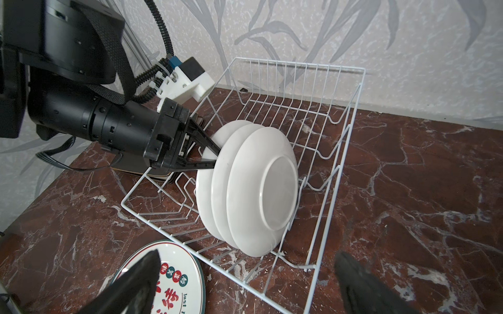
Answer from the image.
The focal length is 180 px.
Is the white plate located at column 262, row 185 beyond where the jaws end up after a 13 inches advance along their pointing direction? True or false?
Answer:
false
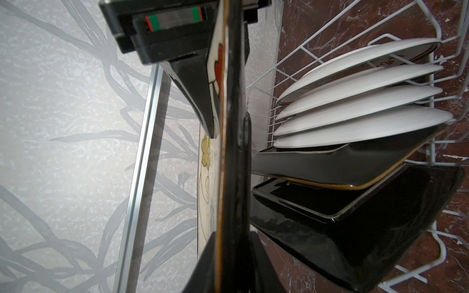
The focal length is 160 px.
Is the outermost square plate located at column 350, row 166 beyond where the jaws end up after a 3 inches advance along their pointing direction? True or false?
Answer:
false
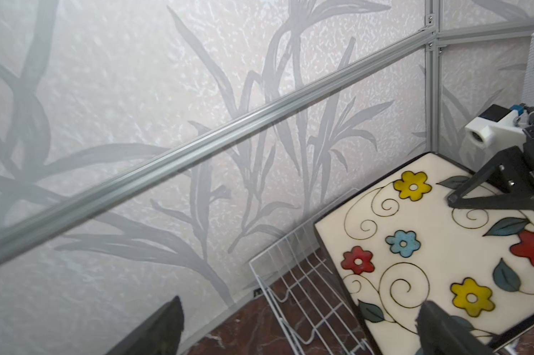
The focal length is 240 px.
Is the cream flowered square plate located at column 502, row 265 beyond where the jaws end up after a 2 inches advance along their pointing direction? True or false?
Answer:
true
